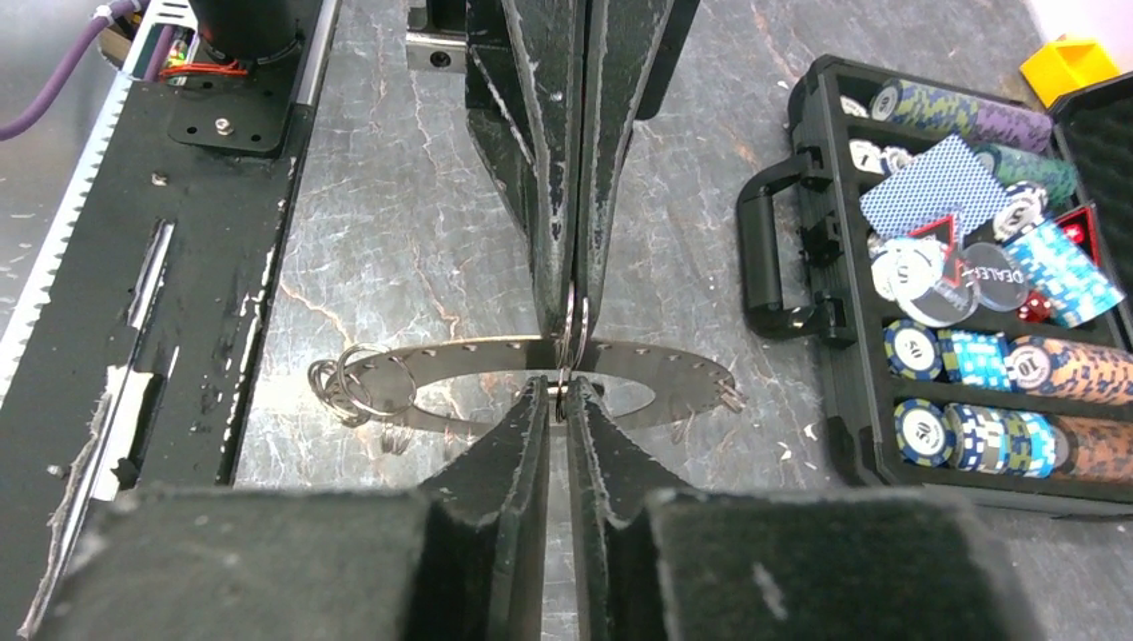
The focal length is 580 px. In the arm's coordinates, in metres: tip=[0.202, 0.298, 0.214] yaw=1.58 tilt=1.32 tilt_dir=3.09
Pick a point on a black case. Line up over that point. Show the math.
Black case: at (847, 314)
Spot straight below the gripper: (557, 387)
Offset right in the image ≈ 0.213 m
Offset up in the image ≈ 0.106 m
Image right, in the arm's axes = (cos(yaw), sin(yaw)) = (cos(1.58), sin(1.58)) = (-0.009, 1.000)
Image up, in the arm's axes = (-sin(yaw), cos(yaw)) = (-1.000, -0.009)
Move = offset right * image right + offset up * image up = 0.213 * (-0.009, 1.000) + 0.106 * (-1.000, -0.009) = (-0.108, 0.212) m
Goal = tip + move = (0.202, 0.298) + (-0.108, 0.212) = (0.094, 0.510) m
Distance to move = sqrt((-0.108)^2 + 0.212^2) = 0.238 m
Already lined up (within 0.02 m)? 0.238 >= 0.02, so no
